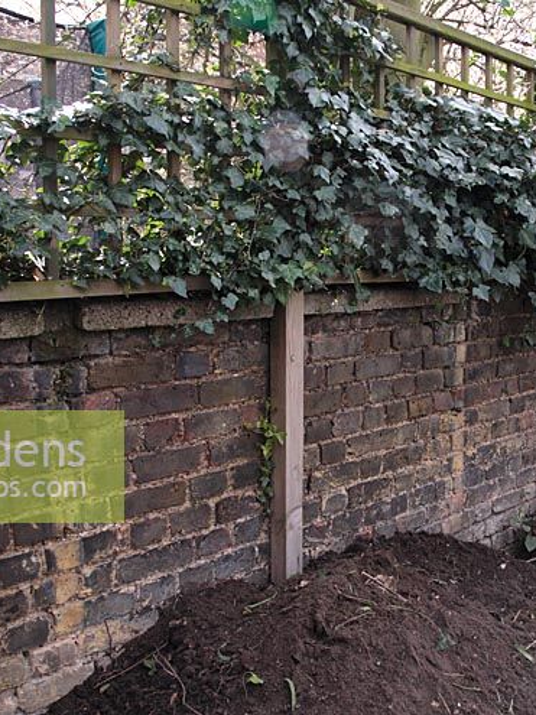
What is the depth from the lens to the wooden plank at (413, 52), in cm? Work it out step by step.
Edge pixels: (413, 26), (412, 87)
Actual size across the view ≈ 25.2 cm
Size in pixels = √((413 − 412)² + (87 − 26)²) = 61 px
Focal length ≈ 890 px
Distance from the camera = focal length × actual size ÷ size in pixels = 890 × 25.2 ÷ 61 = 367.7 cm
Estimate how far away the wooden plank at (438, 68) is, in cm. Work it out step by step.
Edge pixels: (437, 36), (438, 93)
Actual size across the view ≈ 24.1 cm
Size in pixels = √((438 − 437)² + (93 − 36)²) = 57 px
Distance from the camera = focal length × actual size ÷ size in pixels = 890 × 24.1 ÷ 57 = 376.3 cm
